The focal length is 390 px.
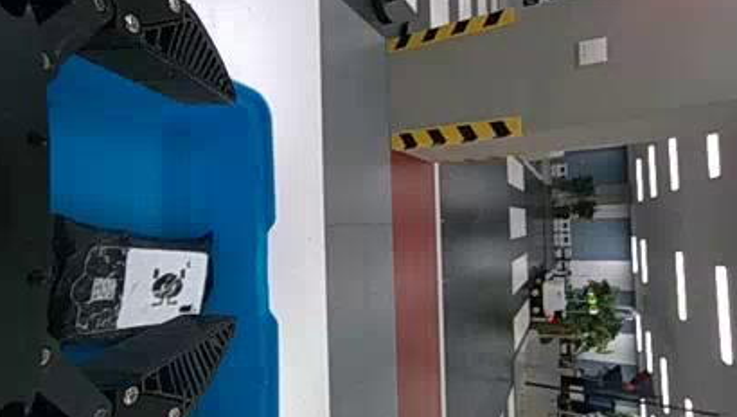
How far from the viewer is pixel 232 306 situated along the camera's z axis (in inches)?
13.97

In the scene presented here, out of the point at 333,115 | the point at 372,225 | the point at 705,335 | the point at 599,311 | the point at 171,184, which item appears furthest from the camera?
the point at 599,311

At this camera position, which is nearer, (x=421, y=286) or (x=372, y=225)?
(x=372, y=225)

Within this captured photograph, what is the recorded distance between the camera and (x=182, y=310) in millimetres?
307

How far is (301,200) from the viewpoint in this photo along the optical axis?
523 millimetres

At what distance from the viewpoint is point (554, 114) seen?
2029 millimetres

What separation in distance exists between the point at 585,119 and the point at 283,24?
190.5 cm

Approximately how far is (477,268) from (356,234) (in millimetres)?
2790

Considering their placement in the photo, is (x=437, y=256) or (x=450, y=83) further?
(x=437, y=256)

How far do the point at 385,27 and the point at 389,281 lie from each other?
165.6 cm

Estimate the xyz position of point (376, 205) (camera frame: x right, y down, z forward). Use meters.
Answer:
(0.050, -0.016, 2.327)

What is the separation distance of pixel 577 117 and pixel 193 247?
2.114 meters

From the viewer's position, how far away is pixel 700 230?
5.604 meters

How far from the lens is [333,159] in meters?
1.954

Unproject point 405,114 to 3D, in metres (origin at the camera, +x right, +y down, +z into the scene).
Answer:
(0.233, -0.594, 2.451)

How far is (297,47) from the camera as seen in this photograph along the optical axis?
0.529 meters

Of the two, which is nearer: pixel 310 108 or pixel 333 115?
pixel 310 108

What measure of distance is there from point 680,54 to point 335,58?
1.642 m

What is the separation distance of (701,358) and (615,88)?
6.164 meters

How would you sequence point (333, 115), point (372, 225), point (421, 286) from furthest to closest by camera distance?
point (421, 286)
point (372, 225)
point (333, 115)

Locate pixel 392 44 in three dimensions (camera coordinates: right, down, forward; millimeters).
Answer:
(158, -1066, 2516)

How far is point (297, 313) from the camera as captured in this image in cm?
50.8

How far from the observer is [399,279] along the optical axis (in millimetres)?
2738
